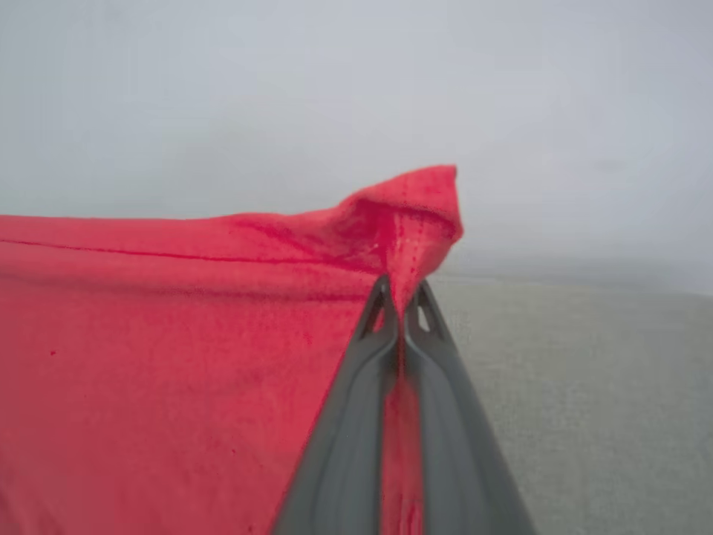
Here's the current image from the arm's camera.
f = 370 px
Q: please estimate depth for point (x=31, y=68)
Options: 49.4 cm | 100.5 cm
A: 49.4 cm
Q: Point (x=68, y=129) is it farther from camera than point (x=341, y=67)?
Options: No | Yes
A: Yes
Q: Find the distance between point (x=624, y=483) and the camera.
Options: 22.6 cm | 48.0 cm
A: 22.6 cm
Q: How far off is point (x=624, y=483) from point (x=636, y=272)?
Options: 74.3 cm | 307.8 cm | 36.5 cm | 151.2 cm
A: 36.5 cm
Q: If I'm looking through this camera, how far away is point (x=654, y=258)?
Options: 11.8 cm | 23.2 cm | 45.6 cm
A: 45.6 cm
